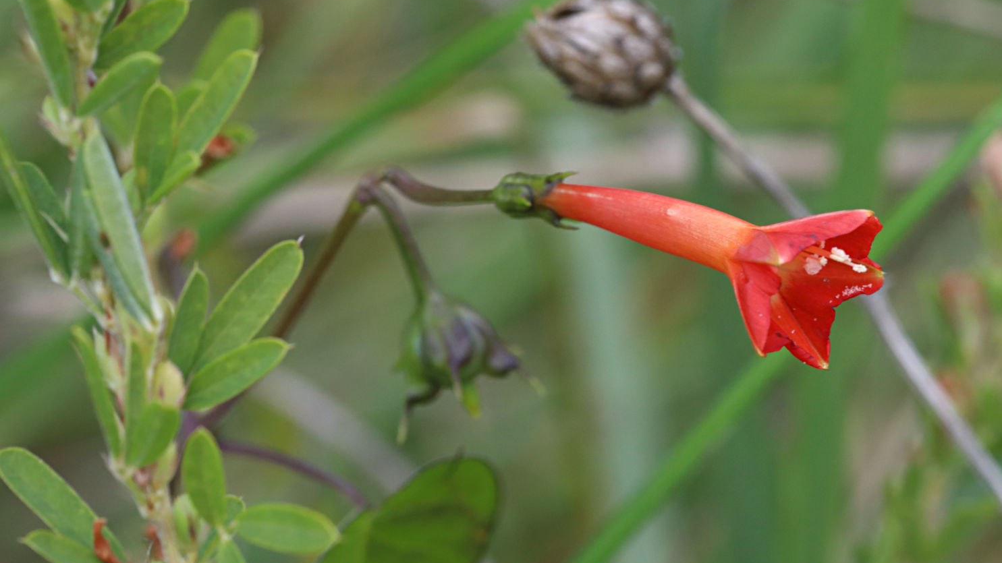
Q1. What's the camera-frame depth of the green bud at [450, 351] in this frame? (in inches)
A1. ~4.8 inches.

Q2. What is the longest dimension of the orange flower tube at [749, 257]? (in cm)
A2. ~2.8 centimeters.

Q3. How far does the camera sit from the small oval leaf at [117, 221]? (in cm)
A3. ~9.3 centimeters.

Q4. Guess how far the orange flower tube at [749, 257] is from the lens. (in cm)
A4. ~10.6 centimeters.

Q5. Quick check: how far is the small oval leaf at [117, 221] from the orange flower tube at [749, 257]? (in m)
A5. ~0.049 meters.

